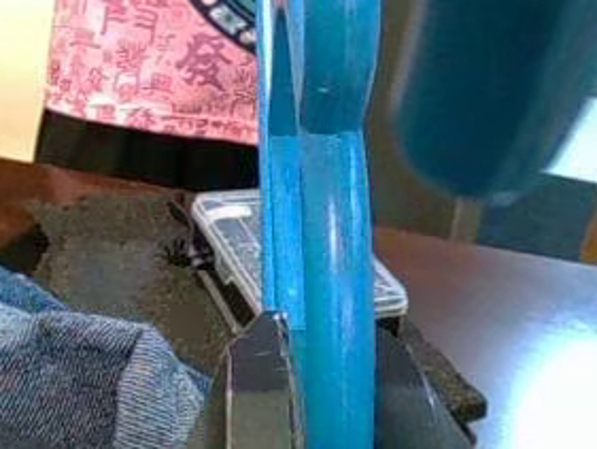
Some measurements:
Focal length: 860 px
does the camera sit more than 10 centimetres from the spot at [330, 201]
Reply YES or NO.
NO
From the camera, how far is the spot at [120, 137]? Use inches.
Somewhere near 31.8 inches.
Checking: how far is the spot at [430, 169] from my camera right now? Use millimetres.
The spot at [430, 169] sits about 86 millimetres away.
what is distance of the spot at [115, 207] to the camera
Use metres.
Somewhere near 0.661 metres.
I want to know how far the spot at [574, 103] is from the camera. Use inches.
The spot at [574, 103] sits about 3.3 inches away.
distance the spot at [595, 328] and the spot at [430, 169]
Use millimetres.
Best guess: 539 millimetres.
